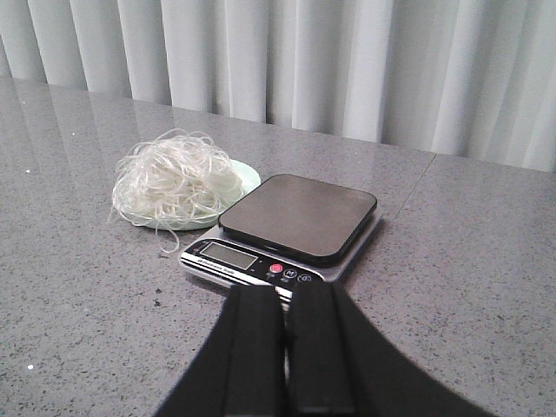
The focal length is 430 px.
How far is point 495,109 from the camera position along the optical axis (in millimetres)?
668

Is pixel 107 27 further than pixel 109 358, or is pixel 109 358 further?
pixel 107 27

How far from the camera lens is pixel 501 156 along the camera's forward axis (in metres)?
0.68

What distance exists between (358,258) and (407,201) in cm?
14.9

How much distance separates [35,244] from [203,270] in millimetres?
210

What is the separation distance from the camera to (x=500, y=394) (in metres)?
0.30

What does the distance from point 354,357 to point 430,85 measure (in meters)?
0.70

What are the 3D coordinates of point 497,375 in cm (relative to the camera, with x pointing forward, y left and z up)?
(31.7, -16.3, -13.0)

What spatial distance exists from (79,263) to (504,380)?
392 millimetres

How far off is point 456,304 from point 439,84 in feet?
1.38

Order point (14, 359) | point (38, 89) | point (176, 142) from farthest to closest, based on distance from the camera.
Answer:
point (38, 89), point (176, 142), point (14, 359)

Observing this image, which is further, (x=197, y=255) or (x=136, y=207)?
(x=136, y=207)

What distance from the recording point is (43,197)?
0.57 m

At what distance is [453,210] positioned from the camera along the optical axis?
1.750 feet

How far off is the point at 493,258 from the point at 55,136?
723mm

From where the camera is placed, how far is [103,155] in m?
0.70

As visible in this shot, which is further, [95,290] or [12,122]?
[12,122]

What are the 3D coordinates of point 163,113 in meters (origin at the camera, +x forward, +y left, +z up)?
(0.902, 0.235, 0.179)

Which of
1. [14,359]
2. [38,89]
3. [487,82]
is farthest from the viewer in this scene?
[38,89]

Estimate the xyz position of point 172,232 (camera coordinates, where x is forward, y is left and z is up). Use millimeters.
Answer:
(480, 115, -38)

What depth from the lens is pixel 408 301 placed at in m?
0.39

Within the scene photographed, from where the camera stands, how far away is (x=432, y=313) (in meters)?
0.38

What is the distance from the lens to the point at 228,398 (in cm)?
6.8
